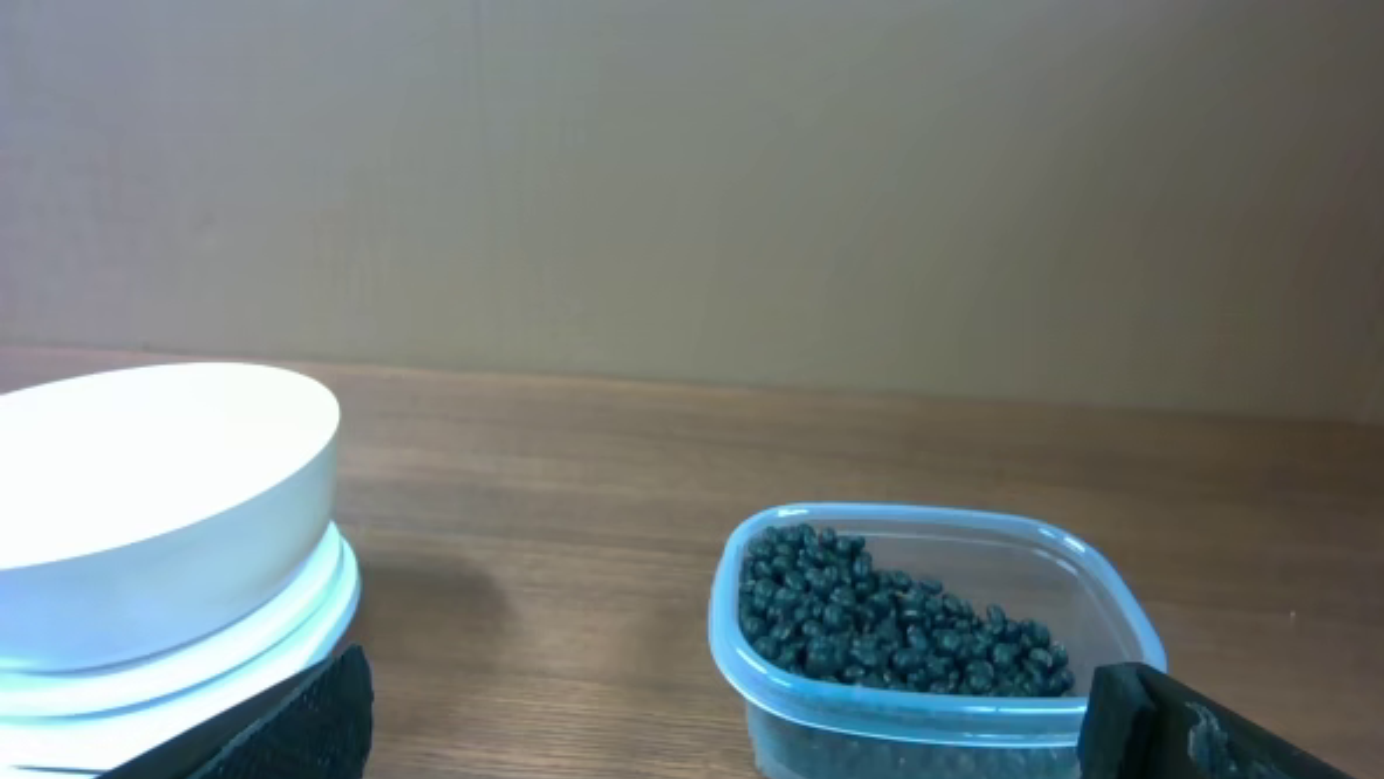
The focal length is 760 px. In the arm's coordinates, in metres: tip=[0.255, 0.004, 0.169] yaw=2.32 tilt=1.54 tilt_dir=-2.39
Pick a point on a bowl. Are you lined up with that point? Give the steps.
Bowl: at (164, 457)
Going straight down, the gripper lands: below the picture
Gap right in the picture ≈ -0.281 m
Gap up in the picture ≈ 0.253 m
Picture right, in the arm's axes = (cos(yaw), sin(yaw)) = (cos(2.32), sin(2.32)) = (-0.681, 0.732)
Picture up, in the arm's axes = (-sin(yaw), cos(yaw)) = (-0.732, -0.681)
Move = gap right · picture right + gap up · picture up = -0.281 · (-0.681, 0.732) + 0.253 · (-0.732, -0.681) = (0.006, -0.378) m
Target = tip + move = (0.255, 0.004) + (0.006, -0.378) = (0.261, -0.374) m
Length of the move = √(0.006² + (-0.378)²) = 0.378 m
Lined up (within 0.02 m)? 0.378 ≥ 0.02, so no
